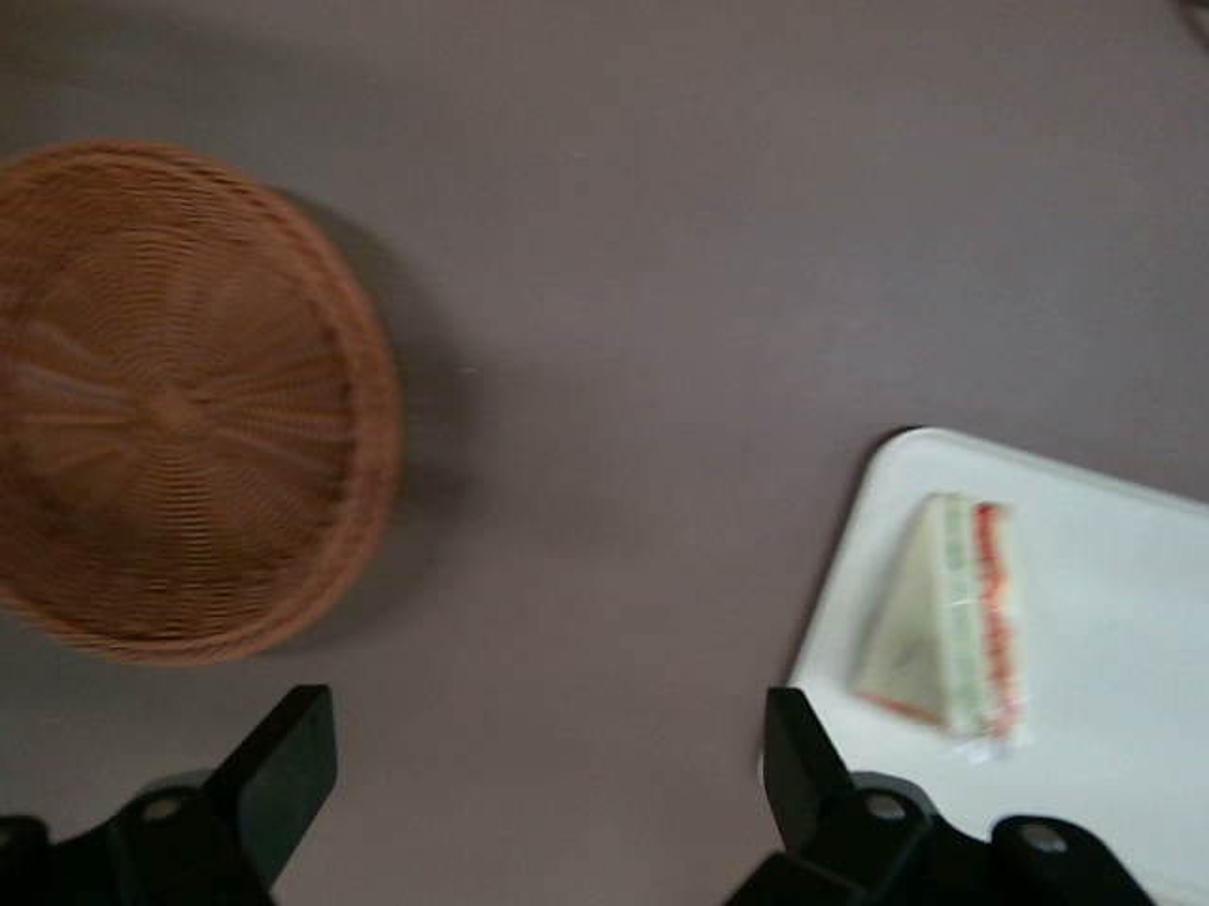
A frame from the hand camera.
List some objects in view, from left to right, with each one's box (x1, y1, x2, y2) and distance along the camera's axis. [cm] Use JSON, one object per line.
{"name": "brown wicker basket", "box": [0, 142, 402, 664], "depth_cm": 44.9}
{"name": "white tray", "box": [790, 428, 1209, 906], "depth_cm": 44.8}
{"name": "wrapped sandwich", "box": [856, 493, 1026, 751], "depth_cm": 44.6}

